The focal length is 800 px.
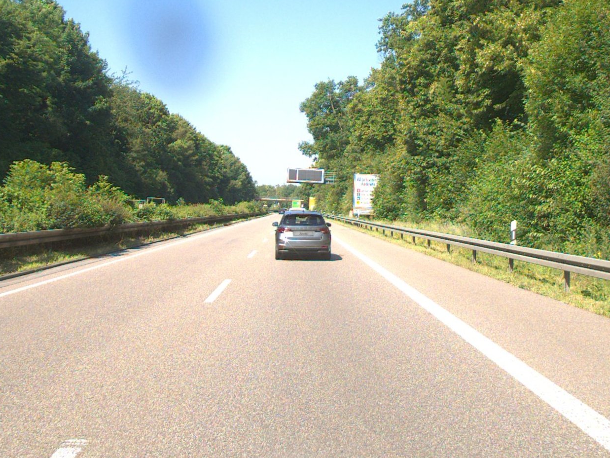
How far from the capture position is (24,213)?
2033cm

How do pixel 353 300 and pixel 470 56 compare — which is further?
pixel 470 56

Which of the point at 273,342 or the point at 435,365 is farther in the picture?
the point at 273,342

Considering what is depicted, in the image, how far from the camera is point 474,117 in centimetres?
4080

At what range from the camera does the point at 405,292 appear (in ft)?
50.1

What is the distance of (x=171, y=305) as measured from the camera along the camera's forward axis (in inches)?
502

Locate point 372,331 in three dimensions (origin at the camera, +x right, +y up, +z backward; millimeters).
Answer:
(868, -1258, -10302)

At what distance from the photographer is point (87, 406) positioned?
6227 millimetres

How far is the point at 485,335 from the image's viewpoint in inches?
394

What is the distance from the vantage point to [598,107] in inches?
851

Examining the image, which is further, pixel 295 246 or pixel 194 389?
pixel 295 246

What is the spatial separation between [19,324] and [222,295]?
4.34 m

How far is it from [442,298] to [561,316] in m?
2.69

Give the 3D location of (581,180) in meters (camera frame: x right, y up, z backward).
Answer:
(7.33, 1.22, -20.96)

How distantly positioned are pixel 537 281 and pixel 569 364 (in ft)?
31.4

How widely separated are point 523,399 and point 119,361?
394 centimetres

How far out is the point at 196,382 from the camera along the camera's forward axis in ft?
23.4

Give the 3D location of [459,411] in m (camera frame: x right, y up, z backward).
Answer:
(1.22, -1.36, -6.27)

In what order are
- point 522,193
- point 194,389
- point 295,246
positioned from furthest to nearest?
point 522,193 > point 295,246 > point 194,389

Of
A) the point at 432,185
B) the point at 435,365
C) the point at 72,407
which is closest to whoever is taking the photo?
the point at 72,407

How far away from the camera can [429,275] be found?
19333 millimetres

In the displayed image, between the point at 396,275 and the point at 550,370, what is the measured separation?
11.4 m

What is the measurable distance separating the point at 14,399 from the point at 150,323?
169 inches
